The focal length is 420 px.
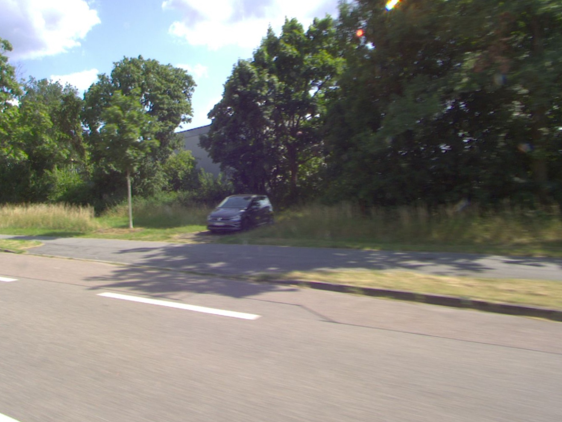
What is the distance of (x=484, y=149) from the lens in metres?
16.2

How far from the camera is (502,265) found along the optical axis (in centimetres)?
965

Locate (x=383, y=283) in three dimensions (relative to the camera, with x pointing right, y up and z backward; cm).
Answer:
(183, -125, -791)

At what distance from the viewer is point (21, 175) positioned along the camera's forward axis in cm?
5083

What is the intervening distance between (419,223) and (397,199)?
2.34 metres

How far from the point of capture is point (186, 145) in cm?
4805

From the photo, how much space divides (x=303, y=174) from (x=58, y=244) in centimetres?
2157

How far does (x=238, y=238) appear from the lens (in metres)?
15.7

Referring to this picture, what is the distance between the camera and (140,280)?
8.64m

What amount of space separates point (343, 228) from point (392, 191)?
9.74 ft

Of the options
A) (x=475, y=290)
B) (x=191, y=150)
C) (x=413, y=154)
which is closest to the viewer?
(x=475, y=290)

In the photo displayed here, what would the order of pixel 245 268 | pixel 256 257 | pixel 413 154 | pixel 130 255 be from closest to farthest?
1. pixel 245 268
2. pixel 256 257
3. pixel 130 255
4. pixel 413 154

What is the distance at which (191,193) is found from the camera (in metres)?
35.5

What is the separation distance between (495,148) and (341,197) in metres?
6.07

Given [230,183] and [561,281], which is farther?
[230,183]

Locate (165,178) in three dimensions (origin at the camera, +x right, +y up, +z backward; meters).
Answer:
(-10.11, 2.69, -35.62)

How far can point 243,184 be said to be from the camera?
3302 centimetres

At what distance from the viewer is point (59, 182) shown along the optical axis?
3899cm

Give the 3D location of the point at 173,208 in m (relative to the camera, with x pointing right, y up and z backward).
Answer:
(-7.45, 0.20, -28.22)

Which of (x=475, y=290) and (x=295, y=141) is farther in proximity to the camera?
(x=295, y=141)

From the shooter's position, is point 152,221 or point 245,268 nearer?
point 245,268

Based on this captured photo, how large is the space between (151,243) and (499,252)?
1090 cm

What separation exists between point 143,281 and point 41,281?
2127 millimetres
